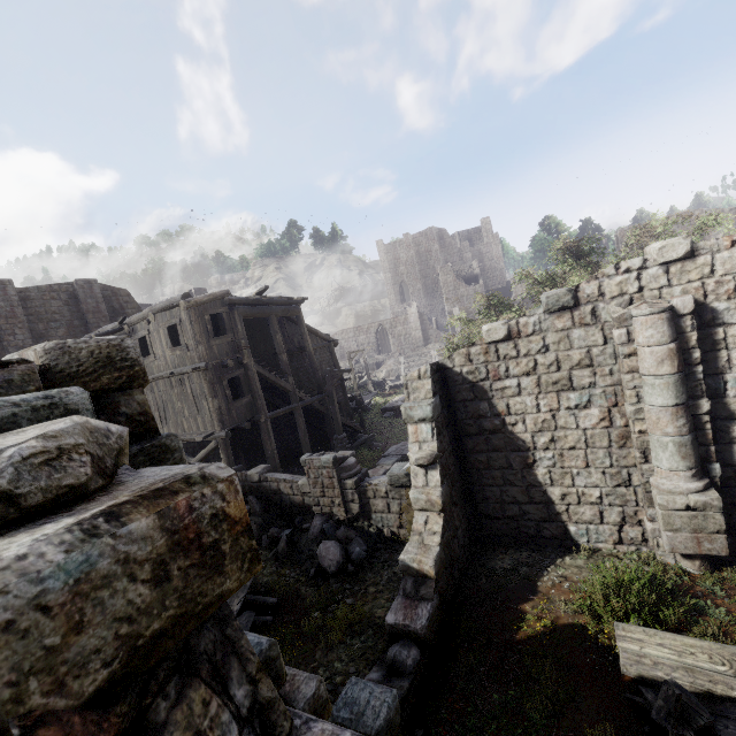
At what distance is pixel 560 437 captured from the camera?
8875mm

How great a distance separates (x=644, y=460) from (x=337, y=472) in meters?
8.15

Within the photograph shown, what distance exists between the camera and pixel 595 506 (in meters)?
8.80

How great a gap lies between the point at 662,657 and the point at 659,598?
1453 millimetres

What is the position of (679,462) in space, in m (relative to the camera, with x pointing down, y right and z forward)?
(1.89, 6.21, 7.34)

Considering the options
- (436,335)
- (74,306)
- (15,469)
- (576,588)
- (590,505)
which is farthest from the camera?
(436,335)

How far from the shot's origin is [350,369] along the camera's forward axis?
60.7ft

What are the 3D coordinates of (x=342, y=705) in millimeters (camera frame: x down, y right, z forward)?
(4980, -382, 5430)

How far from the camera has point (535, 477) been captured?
9.32m

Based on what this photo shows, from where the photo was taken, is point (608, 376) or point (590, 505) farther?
point (590, 505)

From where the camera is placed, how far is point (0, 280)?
2170cm

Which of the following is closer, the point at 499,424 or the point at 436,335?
the point at 499,424

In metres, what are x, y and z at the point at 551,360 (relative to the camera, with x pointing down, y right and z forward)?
(-0.18, 4.32, 8.67)

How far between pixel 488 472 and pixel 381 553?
4019mm

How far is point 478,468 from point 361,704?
5.95m

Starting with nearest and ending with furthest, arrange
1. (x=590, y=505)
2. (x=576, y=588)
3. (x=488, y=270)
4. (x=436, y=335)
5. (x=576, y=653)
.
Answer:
(x=576, y=653), (x=576, y=588), (x=590, y=505), (x=436, y=335), (x=488, y=270)

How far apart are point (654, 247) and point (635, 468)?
4.76 m

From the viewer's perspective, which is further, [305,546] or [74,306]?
[74,306]

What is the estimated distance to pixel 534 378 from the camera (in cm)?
892

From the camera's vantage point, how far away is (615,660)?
6090 millimetres

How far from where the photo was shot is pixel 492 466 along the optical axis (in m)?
9.77

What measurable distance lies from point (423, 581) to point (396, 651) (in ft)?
4.63

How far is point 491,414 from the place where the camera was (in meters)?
9.55
